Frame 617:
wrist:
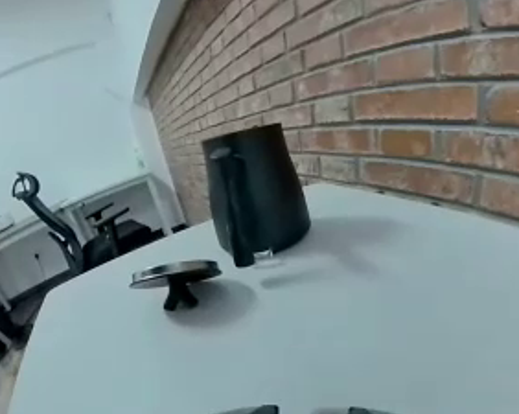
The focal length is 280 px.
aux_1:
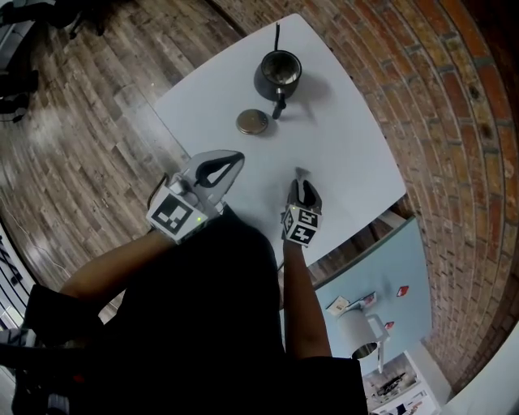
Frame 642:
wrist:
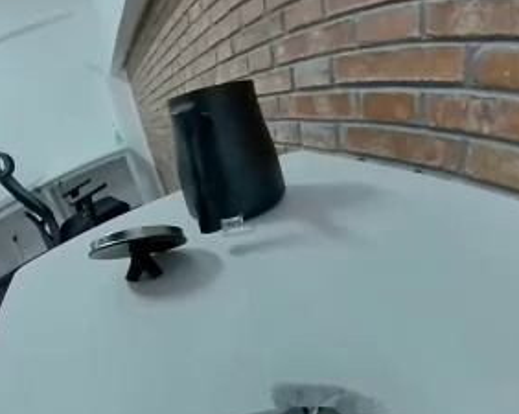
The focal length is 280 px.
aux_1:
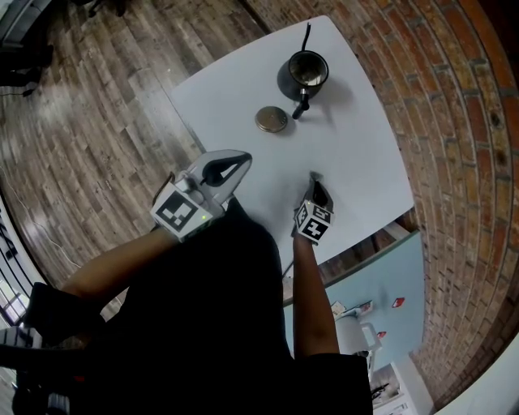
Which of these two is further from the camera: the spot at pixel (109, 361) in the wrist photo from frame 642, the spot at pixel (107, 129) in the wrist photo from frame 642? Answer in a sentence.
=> Between the spot at pixel (109, 361) in the wrist photo from frame 642 and the spot at pixel (107, 129) in the wrist photo from frame 642, the greater distance from the camera belongs to the spot at pixel (107, 129) in the wrist photo from frame 642.
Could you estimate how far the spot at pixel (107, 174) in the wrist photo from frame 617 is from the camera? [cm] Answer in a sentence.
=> The spot at pixel (107, 174) in the wrist photo from frame 617 appears at a camera distance of 271 centimeters.
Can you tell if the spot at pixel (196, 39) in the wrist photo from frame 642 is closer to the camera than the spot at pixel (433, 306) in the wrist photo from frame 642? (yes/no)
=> No
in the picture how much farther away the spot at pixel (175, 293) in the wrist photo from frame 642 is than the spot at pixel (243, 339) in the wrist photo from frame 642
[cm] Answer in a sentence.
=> From the viewpoint, the spot at pixel (175, 293) in the wrist photo from frame 642 is farther than the spot at pixel (243, 339) in the wrist photo from frame 642 by approximately 7 centimeters.
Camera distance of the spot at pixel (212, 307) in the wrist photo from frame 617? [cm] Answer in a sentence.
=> The spot at pixel (212, 307) in the wrist photo from frame 617 sits 27 centimeters from the camera.
